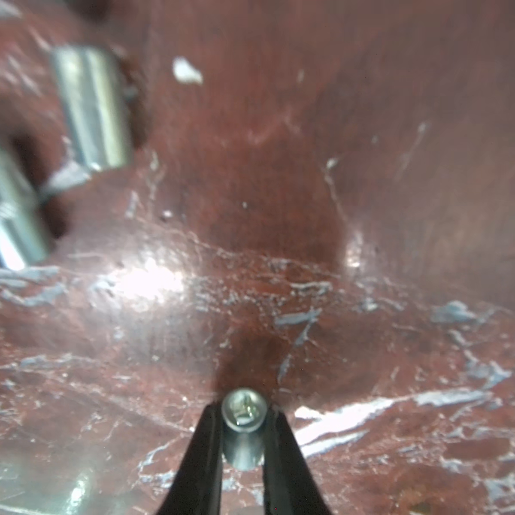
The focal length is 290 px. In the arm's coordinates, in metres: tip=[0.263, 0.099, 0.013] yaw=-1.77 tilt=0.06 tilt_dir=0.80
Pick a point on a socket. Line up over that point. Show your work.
Socket: pixel (243, 429)
Going straight down, the gripper lands at: (242, 418)
Gap right in the image ≈ 0.000 m
Gap up in the image ≈ 0.003 m
Image right, in the arm's axes = (cos(yaw), sin(yaw)) = (cos(-1.77), sin(-1.77)) = (-0.198, -0.980)
Image up, in the arm's axes = (-sin(yaw), cos(yaw)) = (0.980, -0.198)
Move = gap right × image right + gap up × image up = 0.000 × (-0.198, -0.980) + 0.003 × (0.980, -0.198) = (0.003, -0.001) m
Goal = tip + move = (0.263, 0.099) + (0.003, -0.001) = (0.266, 0.098) m
Distance to move = √(0.003² + (-0.001)²) = 0.003 m
Lined up to begin with (within 0.02 m)? 0.003 < 0.02, so yes
